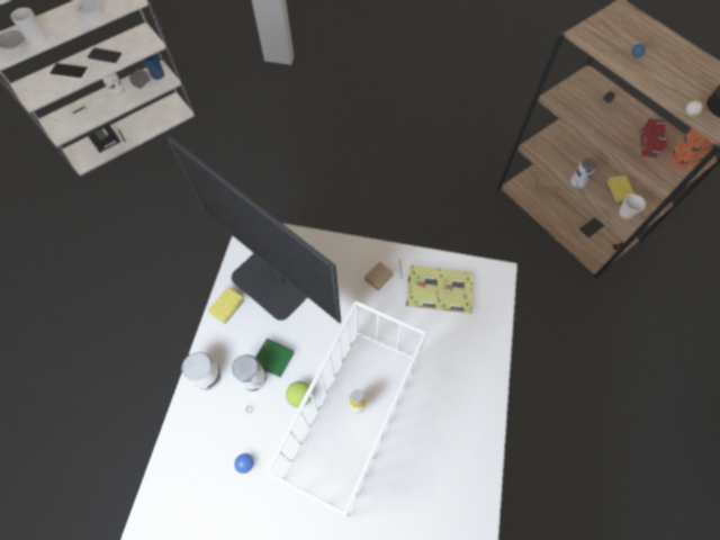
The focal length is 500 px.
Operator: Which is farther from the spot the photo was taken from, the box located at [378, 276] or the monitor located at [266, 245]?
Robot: The box, it's more distant.
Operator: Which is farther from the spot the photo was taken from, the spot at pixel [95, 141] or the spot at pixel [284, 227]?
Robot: The spot at pixel [95, 141], it's more distant.
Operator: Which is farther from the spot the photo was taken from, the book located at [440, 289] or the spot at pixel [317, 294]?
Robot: The book located at [440, 289], it's more distant.
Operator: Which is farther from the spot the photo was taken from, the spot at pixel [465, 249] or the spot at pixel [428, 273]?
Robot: The spot at pixel [465, 249], it's more distant.
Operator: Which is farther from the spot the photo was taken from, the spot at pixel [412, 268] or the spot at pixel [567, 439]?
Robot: The spot at pixel [567, 439], it's more distant.
